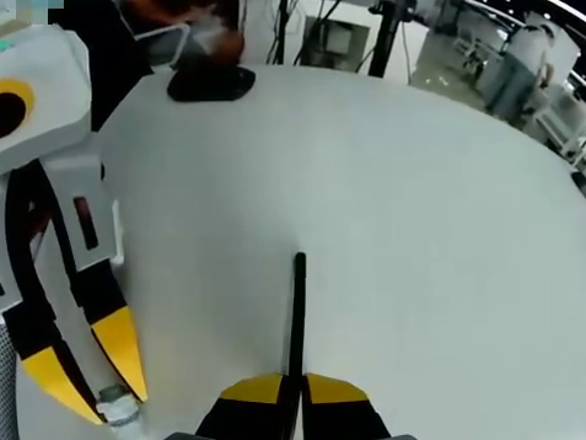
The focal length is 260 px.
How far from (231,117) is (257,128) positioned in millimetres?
33

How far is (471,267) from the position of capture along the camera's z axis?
0.545 feet

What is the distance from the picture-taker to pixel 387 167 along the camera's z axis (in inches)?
8.45

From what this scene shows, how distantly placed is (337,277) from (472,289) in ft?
0.355

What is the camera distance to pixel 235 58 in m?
1.159

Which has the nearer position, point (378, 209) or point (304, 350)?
point (304, 350)

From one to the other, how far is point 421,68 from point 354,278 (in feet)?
11.804

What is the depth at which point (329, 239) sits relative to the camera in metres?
0.166

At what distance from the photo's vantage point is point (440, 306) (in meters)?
0.145

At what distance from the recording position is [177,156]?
0.650 feet

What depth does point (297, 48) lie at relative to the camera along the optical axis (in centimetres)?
137.7

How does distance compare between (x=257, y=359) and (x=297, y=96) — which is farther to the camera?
(x=297, y=96)

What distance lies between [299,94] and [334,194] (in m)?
0.155

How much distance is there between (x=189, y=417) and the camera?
9.5 cm

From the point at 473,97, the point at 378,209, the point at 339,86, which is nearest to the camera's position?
the point at 378,209

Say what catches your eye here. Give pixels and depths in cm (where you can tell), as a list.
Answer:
- cable (296, 312)
- gland (125, 417): 7.5 cm

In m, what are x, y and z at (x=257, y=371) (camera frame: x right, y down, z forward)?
(-0.018, 0.076, 0.114)

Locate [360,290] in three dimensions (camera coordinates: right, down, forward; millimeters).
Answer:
(41, 41, 147)
